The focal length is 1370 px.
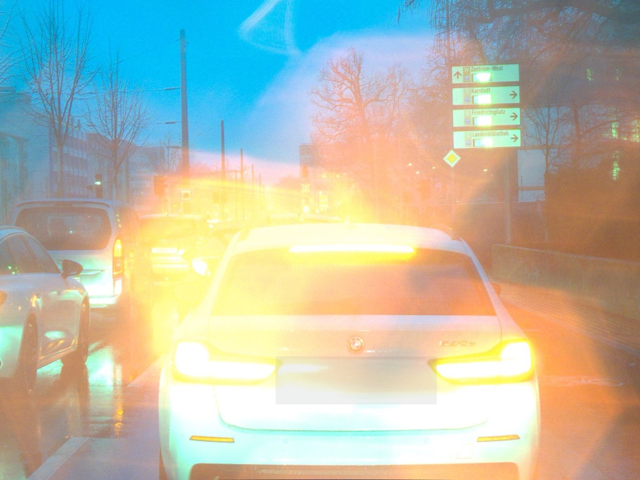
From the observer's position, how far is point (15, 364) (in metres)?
10.7

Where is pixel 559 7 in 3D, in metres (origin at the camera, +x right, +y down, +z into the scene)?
(5.06, -4.89, 28.96)

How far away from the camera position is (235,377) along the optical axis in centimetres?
591

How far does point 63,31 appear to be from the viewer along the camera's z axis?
111ft

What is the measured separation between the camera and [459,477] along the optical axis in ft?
19.3

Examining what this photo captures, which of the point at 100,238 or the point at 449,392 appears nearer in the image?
the point at 449,392

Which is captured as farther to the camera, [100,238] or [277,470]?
[100,238]

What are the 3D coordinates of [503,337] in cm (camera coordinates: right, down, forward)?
(79, 42, 593)

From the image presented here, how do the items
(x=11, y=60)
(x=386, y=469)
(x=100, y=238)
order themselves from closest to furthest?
(x=386, y=469) < (x=100, y=238) < (x=11, y=60)

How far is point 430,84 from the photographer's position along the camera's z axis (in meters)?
43.5

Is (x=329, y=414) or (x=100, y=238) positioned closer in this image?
(x=329, y=414)

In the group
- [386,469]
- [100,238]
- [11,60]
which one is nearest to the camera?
[386,469]

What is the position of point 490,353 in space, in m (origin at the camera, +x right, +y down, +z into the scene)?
(0.73, 0.49, 5.91)

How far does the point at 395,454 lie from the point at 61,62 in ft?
96.7

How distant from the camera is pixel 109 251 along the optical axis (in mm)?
18546

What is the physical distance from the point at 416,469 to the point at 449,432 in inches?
8.7

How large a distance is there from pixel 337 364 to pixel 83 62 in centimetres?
2921

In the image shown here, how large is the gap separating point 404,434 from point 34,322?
555 cm

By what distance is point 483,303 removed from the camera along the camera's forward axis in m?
5.96

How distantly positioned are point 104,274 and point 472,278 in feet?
43.0

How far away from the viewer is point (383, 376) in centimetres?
592

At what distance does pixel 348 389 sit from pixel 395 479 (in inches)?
16.8

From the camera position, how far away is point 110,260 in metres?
18.6
